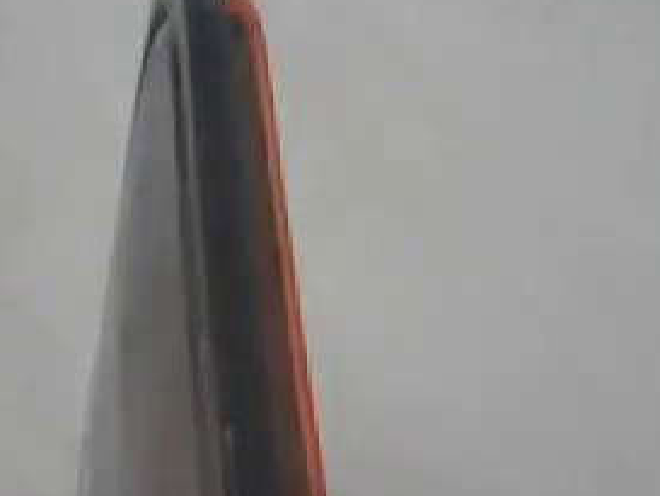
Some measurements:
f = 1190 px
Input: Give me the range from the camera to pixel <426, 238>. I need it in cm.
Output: 42.2 cm
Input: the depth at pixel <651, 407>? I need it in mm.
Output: 450 mm
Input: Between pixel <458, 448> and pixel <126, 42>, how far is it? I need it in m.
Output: 0.176 m
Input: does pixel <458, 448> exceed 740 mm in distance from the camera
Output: no
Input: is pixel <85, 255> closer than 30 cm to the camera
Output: no
